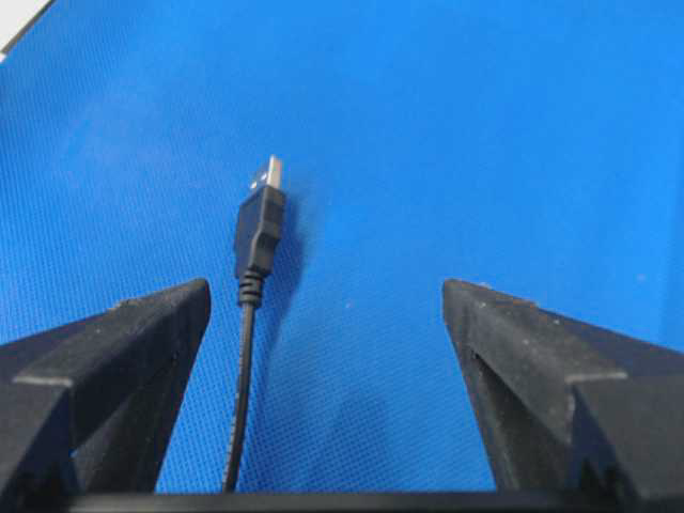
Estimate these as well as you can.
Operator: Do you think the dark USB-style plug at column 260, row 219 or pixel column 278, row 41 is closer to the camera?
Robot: The dark USB-style plug at column 260, row 219, I think.
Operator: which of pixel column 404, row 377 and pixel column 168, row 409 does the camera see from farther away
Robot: Pixel column 404, row 377 is more distant.
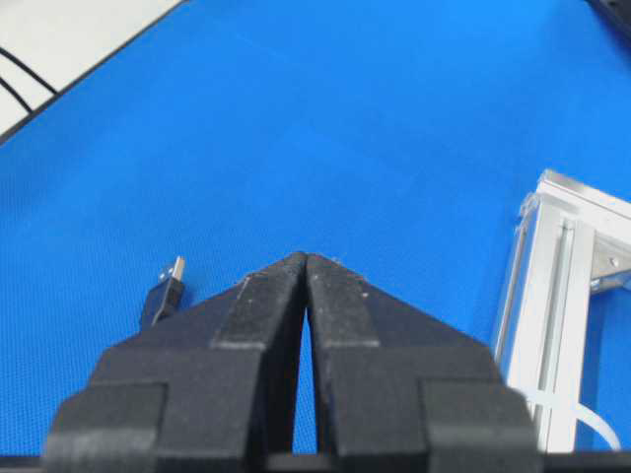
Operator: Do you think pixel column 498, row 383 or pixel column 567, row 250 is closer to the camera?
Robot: Pixel column 498, row 383, I think.
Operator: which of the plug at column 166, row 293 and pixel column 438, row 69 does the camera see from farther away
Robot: Pixel column 438, row 69 is more distant.
